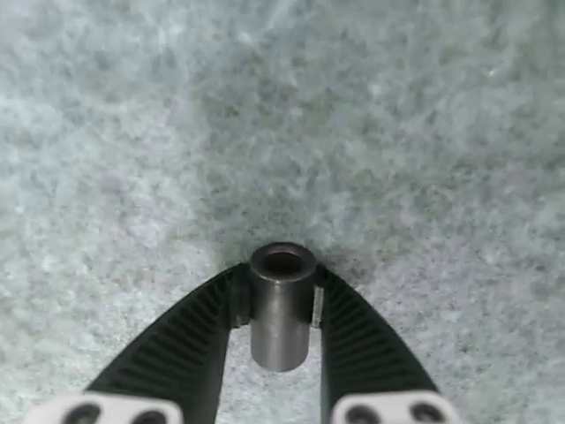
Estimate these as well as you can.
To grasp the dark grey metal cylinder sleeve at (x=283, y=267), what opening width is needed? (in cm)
1.7 cm
